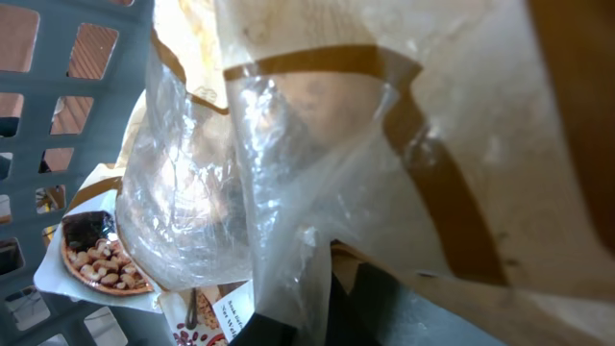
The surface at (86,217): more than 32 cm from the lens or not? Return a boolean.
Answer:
false
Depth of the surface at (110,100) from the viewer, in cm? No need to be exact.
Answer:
The depth is 14 cm.
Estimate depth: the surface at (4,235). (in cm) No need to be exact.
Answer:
Depth: 16 cm.
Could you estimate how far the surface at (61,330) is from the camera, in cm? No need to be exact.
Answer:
Roughly 17 cm from the viewpoint.
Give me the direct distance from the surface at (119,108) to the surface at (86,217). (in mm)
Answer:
My estimate is 53 mm.
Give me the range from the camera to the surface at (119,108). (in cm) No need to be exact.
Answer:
The depth is 14 cm.
